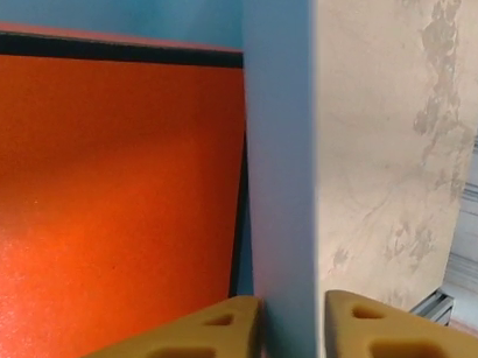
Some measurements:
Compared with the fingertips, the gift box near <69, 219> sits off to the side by 5.5 cm left.
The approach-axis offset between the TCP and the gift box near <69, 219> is 2.3 cm.
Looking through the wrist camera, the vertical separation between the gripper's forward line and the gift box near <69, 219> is 0.6 cm up.
